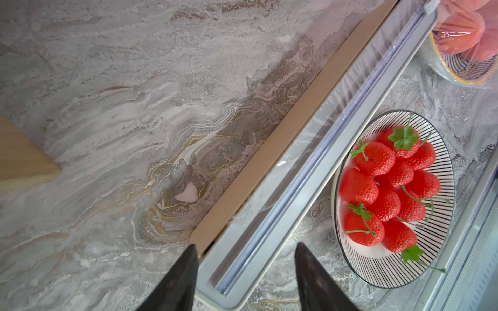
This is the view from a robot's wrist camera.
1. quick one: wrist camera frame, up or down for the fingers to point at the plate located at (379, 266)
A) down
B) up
A)
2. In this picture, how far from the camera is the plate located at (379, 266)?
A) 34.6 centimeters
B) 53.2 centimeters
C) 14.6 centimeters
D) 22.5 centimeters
D)
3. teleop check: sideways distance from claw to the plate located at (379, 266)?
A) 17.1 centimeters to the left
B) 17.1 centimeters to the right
B)
